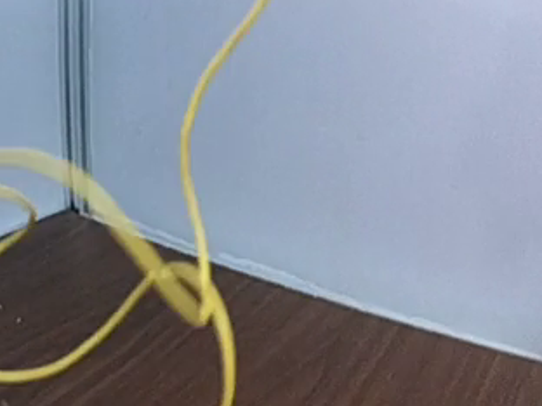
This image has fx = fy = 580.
the point at (141,195) camera depth (inches) = 30.4
the point at (7,130) distance from viewpoint (inches) = 27.0
Distance (the point at (59,106), the point at (469,104)) (inches) = 20.9
farthest of the point at (457,316) and the point at (435,396) = point at (457,316)
the point at (469,104) range from camera (inches) = 21.2
less depth (the point at (247,278) vs the point at (59,106)) = point at (247,278)
